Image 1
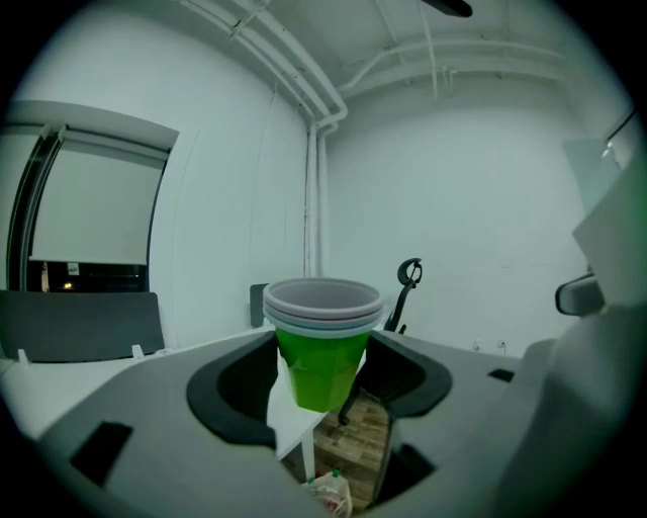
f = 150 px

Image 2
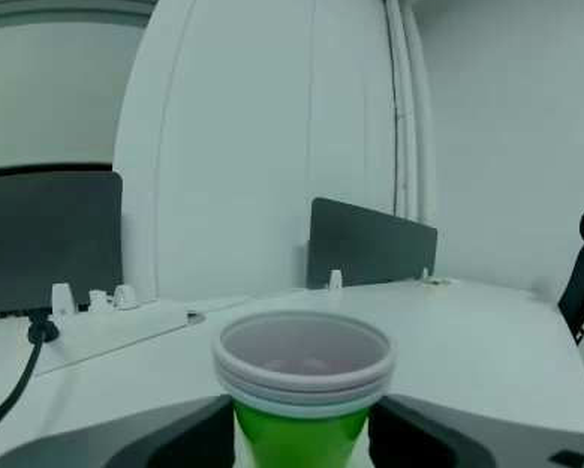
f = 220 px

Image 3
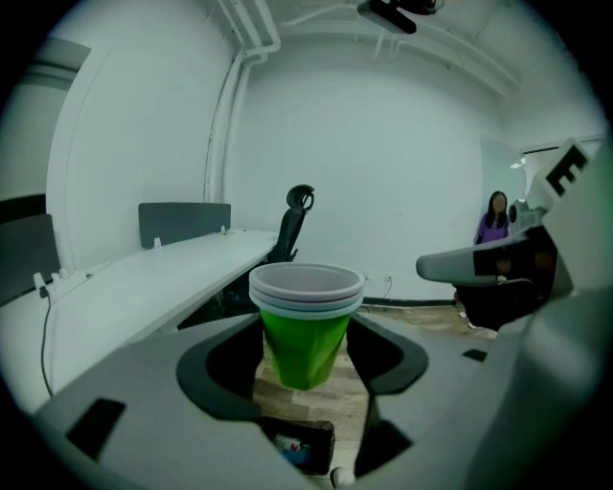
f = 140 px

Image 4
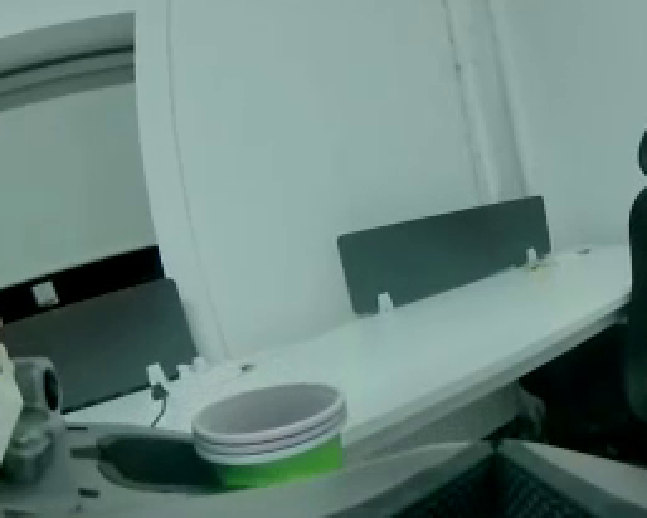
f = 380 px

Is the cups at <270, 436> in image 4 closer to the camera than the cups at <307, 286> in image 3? no
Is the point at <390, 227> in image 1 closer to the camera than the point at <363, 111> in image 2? no
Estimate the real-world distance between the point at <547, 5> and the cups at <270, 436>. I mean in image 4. 5.7 feet
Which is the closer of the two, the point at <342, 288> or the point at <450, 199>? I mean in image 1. the point at <342, 288>
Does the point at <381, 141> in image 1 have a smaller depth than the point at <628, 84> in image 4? no
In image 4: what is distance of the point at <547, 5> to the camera 3.9 feet
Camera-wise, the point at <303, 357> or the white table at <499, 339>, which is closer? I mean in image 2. the point at <303, 357>
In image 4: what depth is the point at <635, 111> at 3.1 feet
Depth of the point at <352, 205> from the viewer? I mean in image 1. 5.0 feet
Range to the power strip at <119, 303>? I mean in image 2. 0.9 feet
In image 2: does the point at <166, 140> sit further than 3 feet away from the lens no
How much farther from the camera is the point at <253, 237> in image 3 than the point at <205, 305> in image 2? 2.2 feet
